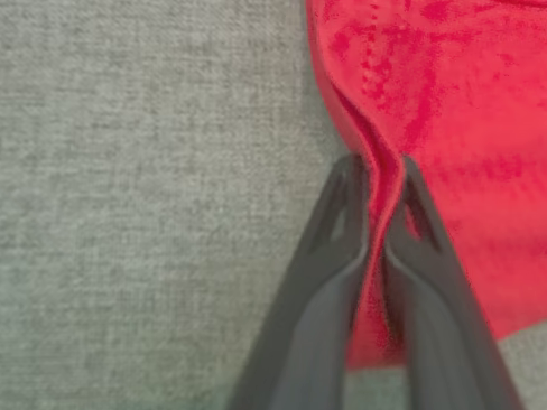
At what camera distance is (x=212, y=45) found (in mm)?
110

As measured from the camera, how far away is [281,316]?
71 mm

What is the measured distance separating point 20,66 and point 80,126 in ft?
0.055

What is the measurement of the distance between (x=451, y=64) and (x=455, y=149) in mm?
20

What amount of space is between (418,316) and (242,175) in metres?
0.045

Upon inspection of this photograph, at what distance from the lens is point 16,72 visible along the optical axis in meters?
0.108

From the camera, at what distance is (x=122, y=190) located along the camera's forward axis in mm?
104

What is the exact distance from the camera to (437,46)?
0.110m

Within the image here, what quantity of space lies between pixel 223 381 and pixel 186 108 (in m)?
0.050

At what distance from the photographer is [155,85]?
108 millimetres

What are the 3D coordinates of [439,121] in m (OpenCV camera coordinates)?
(0.033, -0.017, 0.106)

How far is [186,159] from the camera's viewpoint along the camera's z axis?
10.5 cm

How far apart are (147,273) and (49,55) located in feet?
0.151

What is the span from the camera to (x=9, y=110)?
0.106 metres

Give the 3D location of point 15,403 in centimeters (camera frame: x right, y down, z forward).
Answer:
(-4.1, 3.1, 9.7)

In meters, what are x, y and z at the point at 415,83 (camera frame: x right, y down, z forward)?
(0.029, -0.025, 0.108)

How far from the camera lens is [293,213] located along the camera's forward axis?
0.103 m
